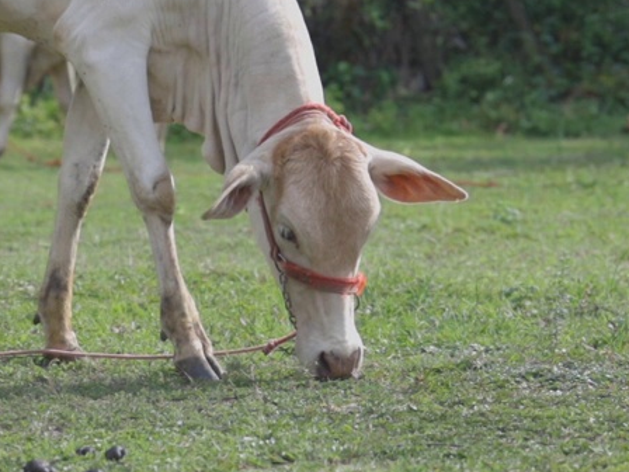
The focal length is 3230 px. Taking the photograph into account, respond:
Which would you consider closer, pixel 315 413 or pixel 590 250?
pixel 315 413

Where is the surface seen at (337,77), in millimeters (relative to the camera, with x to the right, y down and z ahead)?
(260, -1770, 36208)

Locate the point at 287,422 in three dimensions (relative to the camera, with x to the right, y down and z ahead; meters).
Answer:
(-0.08, 0.55, 9.59)

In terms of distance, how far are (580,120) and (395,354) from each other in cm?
2160

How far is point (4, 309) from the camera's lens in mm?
13866

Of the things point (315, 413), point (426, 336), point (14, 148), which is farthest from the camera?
point (14, 148)

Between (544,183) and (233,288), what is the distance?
914 centimetres

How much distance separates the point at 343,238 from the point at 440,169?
15.6 m

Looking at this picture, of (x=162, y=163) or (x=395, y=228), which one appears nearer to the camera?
(x=162, y=163)

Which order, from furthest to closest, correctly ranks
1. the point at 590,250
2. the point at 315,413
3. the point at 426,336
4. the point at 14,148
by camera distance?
the point at 14,148 → the point at 590,250 → the point at 426,336 → the point at 315,413

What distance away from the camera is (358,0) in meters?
35.6

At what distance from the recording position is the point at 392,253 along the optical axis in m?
17.1

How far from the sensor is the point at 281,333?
12.8 metres

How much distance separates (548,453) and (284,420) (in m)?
1.10

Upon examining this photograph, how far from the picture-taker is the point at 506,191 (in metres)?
22.6

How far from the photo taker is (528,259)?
16446 millimetres

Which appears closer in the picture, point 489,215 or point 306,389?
point 306,389

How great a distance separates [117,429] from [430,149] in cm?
2016

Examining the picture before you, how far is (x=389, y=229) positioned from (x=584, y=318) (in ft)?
19.5

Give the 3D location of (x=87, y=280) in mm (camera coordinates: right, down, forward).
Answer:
(-1051, 205, 14988)

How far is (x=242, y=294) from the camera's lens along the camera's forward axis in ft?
47.2

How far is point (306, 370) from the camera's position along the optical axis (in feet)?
35.8

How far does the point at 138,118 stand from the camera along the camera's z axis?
11.1 metres
